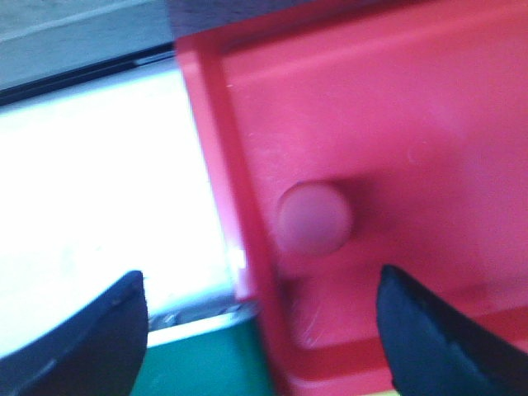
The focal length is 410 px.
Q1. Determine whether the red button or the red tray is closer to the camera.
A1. the red button

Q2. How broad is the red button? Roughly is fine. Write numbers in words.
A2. four centimetres

